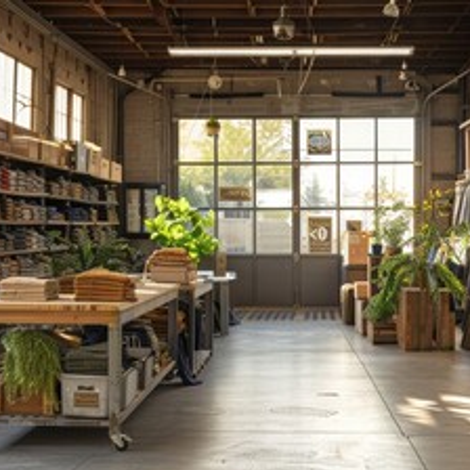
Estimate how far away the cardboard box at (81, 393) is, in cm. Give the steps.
Edge pixels: (60, 396), (107, 396)
Real span ≈ 29.0 cm
Apparent span = 107 - 60 = 47 px
Focal length ≈ 880 px
Distance = focal length * real span / apparent span = 880 * 29.0 / 47 = 543.0 cm
